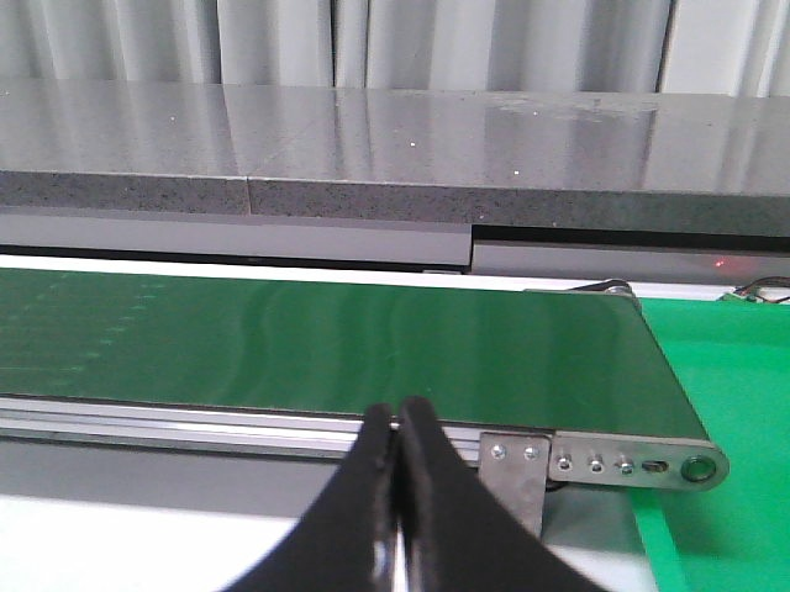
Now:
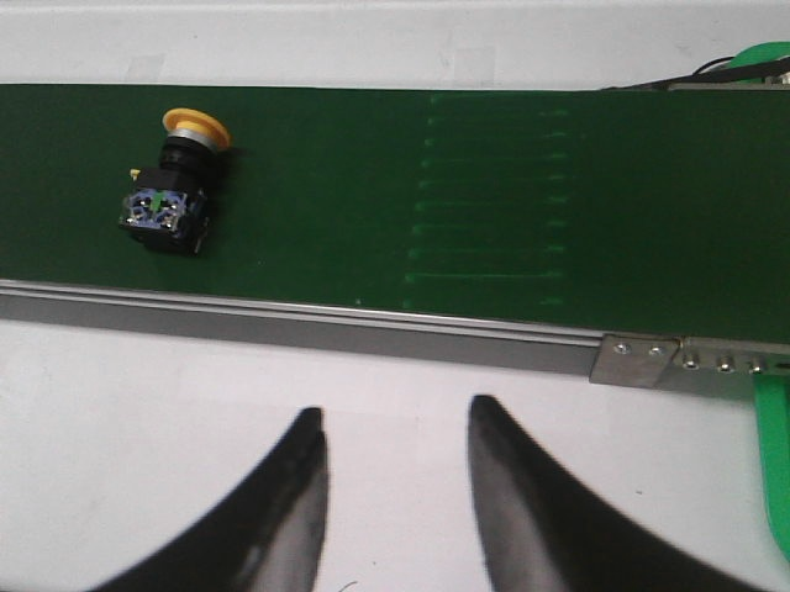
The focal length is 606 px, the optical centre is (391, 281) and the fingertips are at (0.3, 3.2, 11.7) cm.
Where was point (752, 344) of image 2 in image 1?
[615, 435]
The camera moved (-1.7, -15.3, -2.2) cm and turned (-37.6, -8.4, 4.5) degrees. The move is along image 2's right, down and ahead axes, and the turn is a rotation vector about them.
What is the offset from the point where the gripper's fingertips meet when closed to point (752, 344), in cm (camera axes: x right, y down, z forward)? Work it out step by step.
Same point in image 1: (615, 435)
Lens distortion: small
Corrected for the turn = (615, 435) rotated by (37.6, 8.4, -4.5) degrees = (741, -11)
Shift in y = -11 - 344 = -355 px
Pixels from centre = -11 - 281 = -292 px
Depth = (focal length * move down - pixels from centre * move ahead) / shift = (606 * (-15.3) - (-292) * (-2.2)) / (-355) = (-9271.8 - 642.4) / (-355) = -9914.2 / (-355) = 27.9 cm
Right of the camera ≈ 16.4 cm
Down from the camera ≈ 2.9 cm
From the fingertips = (right, down, depth) - fingertips = (16.4, 2.9, 27.9) - (0.3, 3.2, 11.7) = (16.1, -0.3, 16.2) cm
Is that point where the fingertips would close? no
